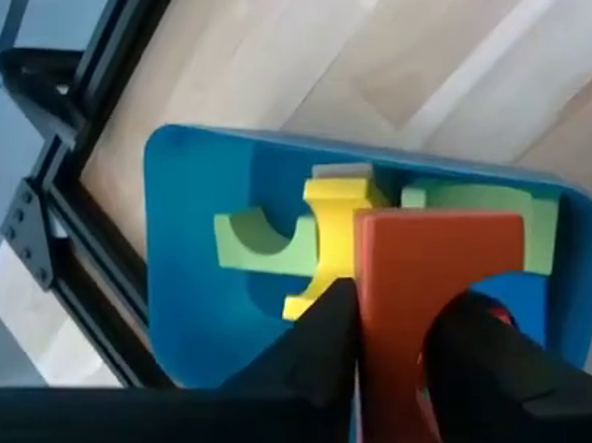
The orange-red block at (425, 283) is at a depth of 79 millimetres.
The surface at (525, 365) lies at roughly 64 millimetres from the camera.
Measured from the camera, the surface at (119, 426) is 36 millimetres away.
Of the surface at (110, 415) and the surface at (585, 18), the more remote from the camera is the surface at (585, 18).
